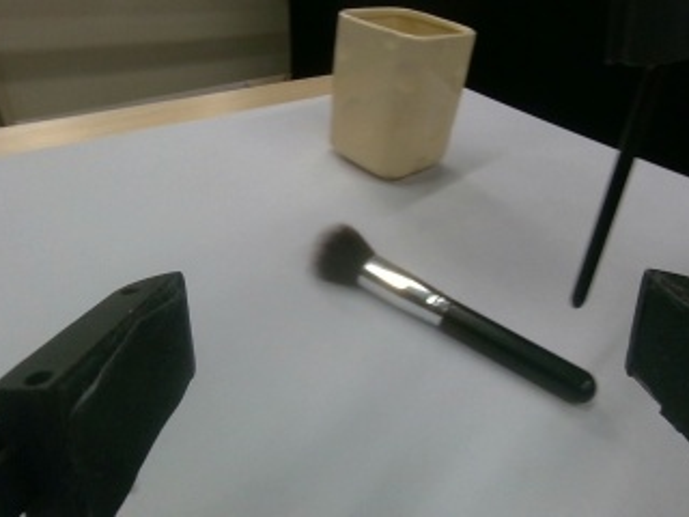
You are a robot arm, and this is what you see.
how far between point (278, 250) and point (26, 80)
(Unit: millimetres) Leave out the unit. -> 1364
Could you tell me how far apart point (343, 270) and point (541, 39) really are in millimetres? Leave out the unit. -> 779
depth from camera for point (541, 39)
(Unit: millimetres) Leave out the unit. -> 825
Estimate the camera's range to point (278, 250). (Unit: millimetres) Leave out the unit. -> 288
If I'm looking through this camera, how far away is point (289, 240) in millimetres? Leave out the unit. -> 296
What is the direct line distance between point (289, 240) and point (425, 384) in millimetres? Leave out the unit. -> 127
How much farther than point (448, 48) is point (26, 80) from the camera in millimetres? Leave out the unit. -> 961
